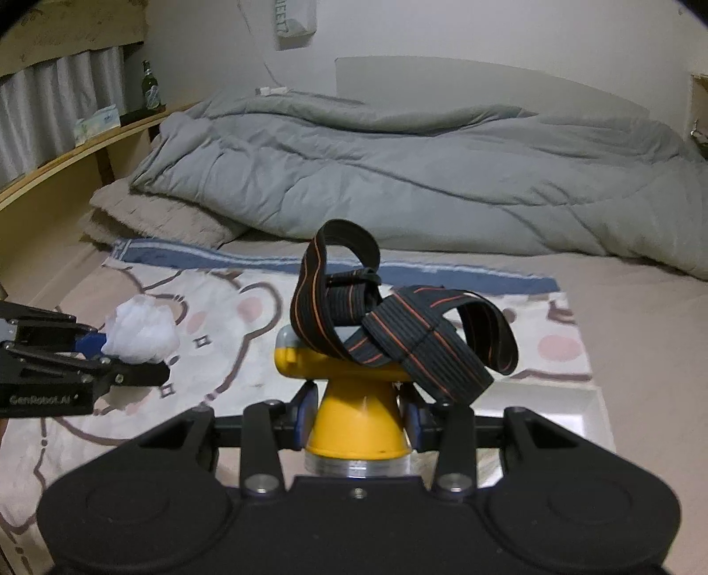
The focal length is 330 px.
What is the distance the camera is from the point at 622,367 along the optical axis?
14.86 inches

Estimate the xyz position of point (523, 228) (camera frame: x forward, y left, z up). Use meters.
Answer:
(0.600, -0.331, 0.159)

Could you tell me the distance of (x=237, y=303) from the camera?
1.677 ft

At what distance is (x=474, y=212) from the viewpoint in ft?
2.004

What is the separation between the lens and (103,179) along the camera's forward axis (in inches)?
35.10

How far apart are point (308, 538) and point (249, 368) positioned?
1.348 feet

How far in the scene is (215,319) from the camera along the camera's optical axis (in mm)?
498

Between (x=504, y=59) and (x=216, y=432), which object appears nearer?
(x=216, y=432)

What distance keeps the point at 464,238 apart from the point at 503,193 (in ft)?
0.419

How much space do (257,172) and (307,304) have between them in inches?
26.26

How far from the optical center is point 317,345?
0.374ft

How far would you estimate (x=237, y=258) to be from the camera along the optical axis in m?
0.654

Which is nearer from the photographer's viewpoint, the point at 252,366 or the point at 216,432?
the point at 216,432

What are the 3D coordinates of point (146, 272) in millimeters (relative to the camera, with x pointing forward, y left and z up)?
(596, 456, 74)

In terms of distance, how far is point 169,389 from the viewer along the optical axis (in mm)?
394

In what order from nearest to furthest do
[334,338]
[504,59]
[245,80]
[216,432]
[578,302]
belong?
[216,432] < [334,338] < [578,302] < [504,59] < [245,80]

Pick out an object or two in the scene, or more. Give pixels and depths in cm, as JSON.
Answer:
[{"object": "yellow headlamp", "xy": [354, 420], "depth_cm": 11.2}]

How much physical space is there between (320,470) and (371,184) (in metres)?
0.635
